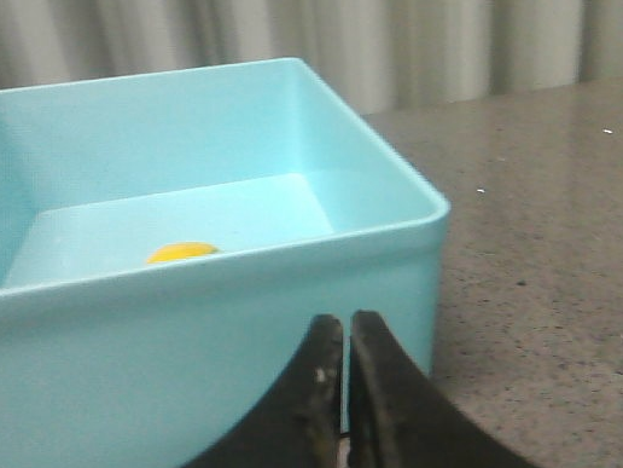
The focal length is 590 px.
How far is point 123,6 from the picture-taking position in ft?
1.99

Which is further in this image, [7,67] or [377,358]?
[7,67]

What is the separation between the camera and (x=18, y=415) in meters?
0.22

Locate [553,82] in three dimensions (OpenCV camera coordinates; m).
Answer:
(0.298, -0.186, 0.718)

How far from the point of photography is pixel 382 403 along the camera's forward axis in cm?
7.8

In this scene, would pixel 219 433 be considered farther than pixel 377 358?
Yes

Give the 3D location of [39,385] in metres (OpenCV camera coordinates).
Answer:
(-0.093, 0.052, 0.213)

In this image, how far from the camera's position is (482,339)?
0.32 meters

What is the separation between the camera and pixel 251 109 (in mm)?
489

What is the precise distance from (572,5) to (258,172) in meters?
0.44

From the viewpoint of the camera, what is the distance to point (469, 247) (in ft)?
1.31

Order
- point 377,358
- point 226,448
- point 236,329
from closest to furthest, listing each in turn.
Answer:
point 226,448
point 377,358
point 236,329

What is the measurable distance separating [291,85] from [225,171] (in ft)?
0.30

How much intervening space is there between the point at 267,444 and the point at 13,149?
459 mm

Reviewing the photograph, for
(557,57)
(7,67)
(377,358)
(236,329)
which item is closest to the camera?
(377,358)

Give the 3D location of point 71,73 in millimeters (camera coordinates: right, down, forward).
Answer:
(-237, -160, 604)

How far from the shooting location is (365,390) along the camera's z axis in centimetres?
8.3

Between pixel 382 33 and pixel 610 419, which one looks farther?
pixel 382 33

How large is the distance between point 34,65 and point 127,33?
9.5 cm

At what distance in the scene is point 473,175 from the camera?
19.89 inches

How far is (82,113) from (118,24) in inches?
7.69

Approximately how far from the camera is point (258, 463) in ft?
0.21

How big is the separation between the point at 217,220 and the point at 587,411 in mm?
288
